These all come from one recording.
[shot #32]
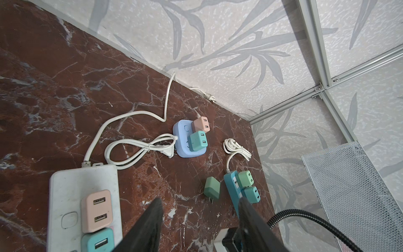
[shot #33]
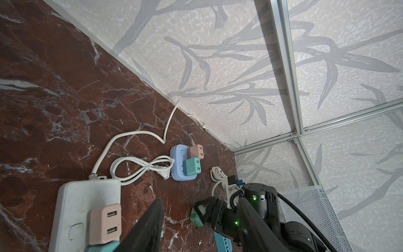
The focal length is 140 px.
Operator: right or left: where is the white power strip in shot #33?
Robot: Left.
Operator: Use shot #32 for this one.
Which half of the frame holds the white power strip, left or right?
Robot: Left.
